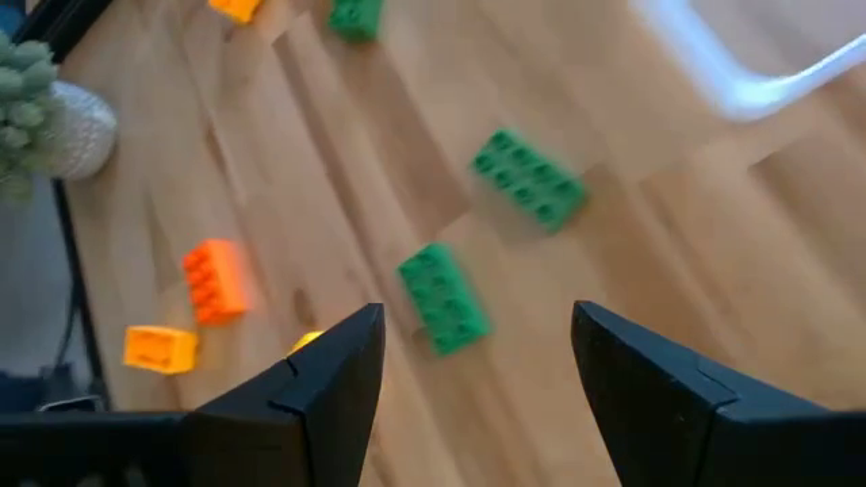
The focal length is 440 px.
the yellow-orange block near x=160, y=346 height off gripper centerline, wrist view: 15.4 cm down
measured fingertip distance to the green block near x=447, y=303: 15.2 cm
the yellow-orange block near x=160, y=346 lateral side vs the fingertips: left
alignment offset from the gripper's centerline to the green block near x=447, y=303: 0.8 cm left / 6.8 cm down
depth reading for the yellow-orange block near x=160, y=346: 36.7 cm
